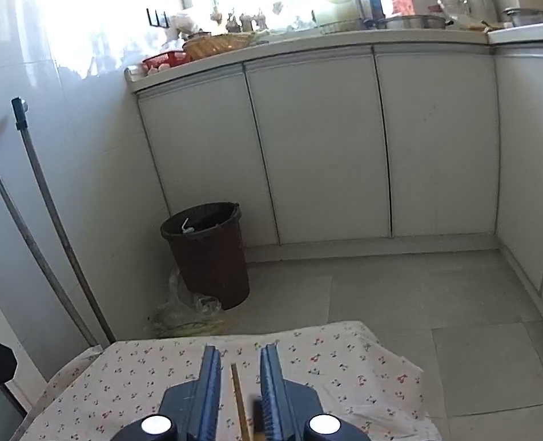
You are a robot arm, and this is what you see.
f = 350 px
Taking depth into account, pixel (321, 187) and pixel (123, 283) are 69.3 cm apart.
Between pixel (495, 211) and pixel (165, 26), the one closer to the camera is pixel (495, 211).
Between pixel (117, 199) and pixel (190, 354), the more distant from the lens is pixel (117, 199).
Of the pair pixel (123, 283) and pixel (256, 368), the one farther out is pixel (123, 283).
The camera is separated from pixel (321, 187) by 115.2 cm.
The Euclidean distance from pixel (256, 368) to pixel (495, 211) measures 101.7 cm.
